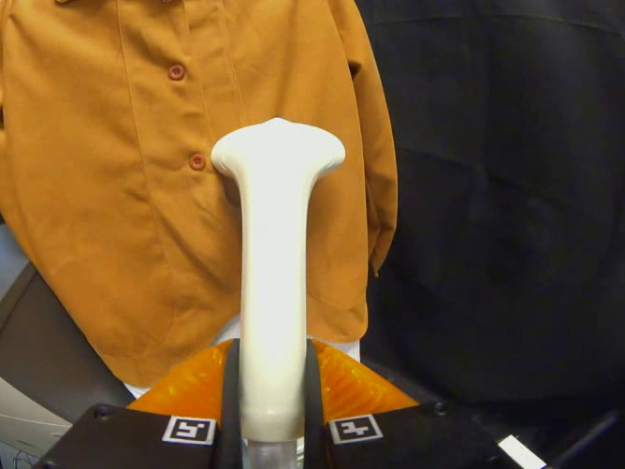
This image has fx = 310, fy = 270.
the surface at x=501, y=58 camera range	41 cm
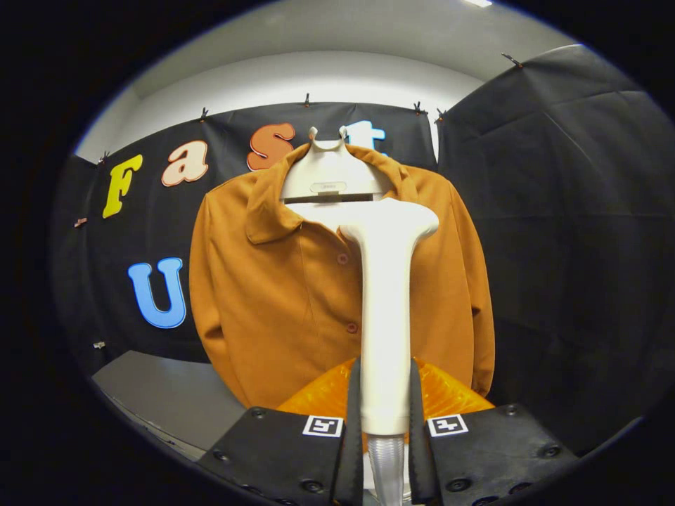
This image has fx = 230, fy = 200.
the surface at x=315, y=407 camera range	8 cm
